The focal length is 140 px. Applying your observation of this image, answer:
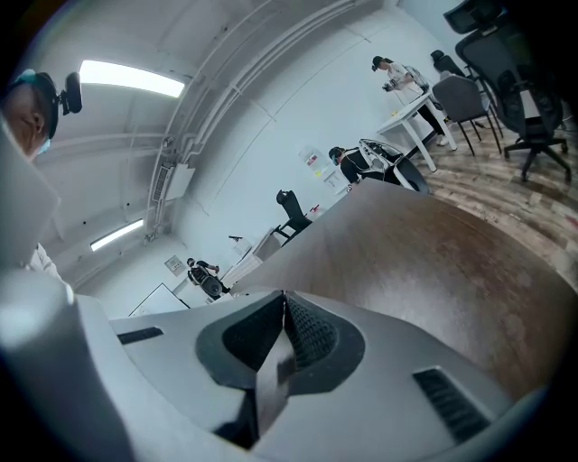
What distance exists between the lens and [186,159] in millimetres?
2120

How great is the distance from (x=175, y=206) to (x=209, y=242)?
152.4 centimetres

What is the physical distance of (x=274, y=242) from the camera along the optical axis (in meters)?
2.634

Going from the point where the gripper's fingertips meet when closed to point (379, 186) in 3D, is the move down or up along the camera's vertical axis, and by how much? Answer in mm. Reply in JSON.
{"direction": "up", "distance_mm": 186}

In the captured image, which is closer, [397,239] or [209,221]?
[397,239]

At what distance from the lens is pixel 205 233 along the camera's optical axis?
3417mm

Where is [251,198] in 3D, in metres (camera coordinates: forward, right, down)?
(2.664, -0.669, -0.554)

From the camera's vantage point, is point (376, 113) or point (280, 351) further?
point (376, 113)

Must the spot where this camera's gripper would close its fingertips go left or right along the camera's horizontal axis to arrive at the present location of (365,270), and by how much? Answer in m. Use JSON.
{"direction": "right", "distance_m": 0.153}

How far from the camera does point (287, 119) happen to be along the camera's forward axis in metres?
1.955

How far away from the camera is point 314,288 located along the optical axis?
0.295m

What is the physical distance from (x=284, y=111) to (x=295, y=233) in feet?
6.806

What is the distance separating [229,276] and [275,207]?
1523 mm

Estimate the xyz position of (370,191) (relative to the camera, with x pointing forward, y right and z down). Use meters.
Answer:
(0.425, 0.299, -0.119)

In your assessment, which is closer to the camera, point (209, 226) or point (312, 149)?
point (312, 149)

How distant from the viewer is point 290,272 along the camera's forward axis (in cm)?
45.5

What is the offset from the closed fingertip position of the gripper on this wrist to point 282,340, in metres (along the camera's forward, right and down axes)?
(0.125, 0.001, 0.182)

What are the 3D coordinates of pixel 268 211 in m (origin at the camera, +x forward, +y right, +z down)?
(2.663, -0.321, -0.279)

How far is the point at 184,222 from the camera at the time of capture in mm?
3524

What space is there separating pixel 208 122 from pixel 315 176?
201.2cm

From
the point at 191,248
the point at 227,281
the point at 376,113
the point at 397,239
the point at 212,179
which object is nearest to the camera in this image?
the point at 397,239

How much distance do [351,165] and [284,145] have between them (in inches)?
54.70

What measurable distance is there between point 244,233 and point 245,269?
3.664 feet

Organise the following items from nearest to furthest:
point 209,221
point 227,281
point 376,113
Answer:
point 376,113, point 227,281, point 209,221

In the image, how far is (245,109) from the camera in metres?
2.039

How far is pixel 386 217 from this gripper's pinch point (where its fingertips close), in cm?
30.0

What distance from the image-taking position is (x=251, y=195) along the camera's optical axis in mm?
2646
